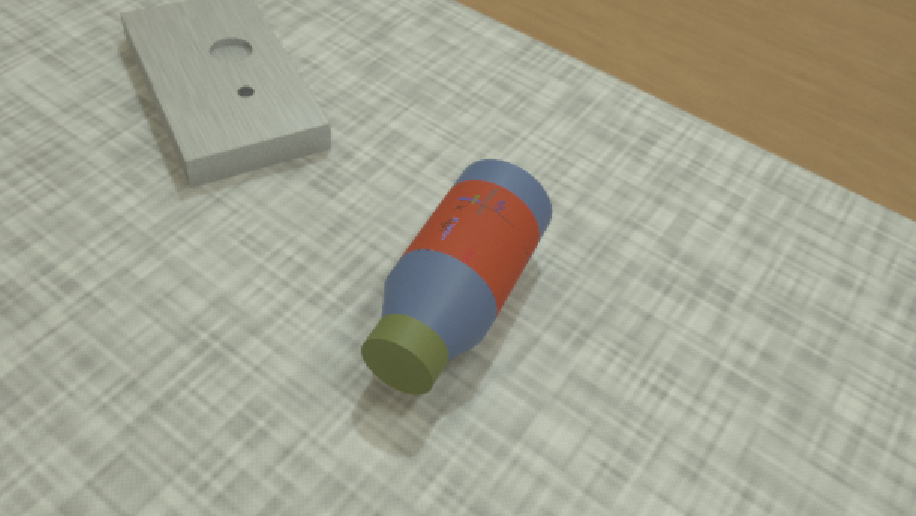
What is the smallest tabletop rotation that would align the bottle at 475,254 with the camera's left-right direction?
64°
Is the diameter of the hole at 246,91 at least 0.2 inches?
yes
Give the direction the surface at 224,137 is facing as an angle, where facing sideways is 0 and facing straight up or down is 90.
90°
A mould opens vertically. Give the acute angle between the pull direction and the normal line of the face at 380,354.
90°
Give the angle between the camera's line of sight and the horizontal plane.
50°
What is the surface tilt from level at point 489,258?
34°
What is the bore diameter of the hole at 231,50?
0.9 inches
